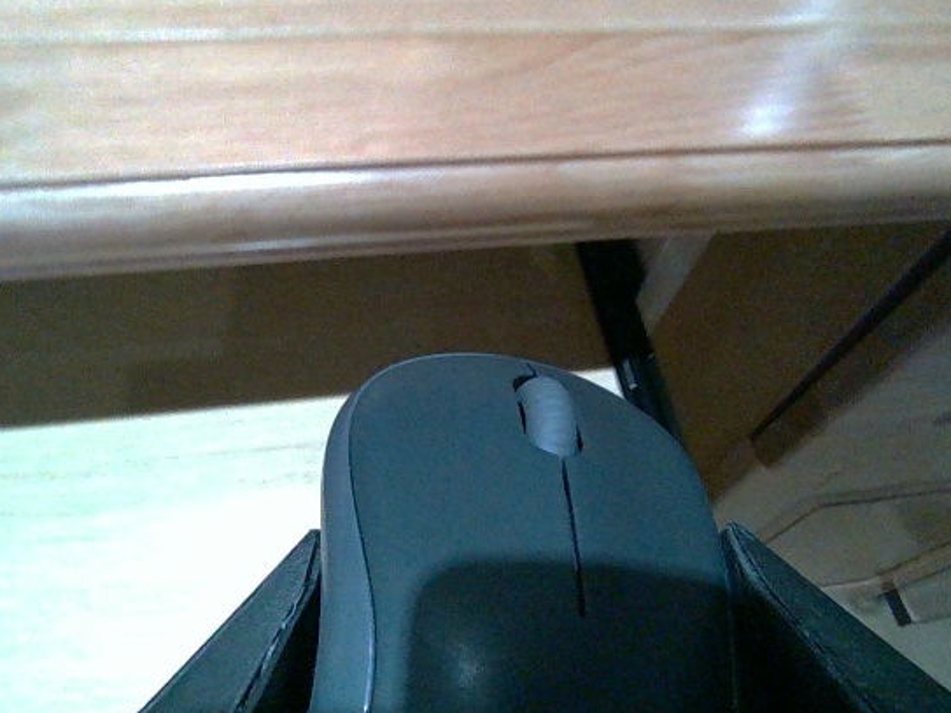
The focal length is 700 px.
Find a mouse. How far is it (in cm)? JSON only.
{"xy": [526, 654], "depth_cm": 7.4}
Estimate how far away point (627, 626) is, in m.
0.079
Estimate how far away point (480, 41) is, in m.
0.159
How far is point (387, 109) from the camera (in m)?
0.143
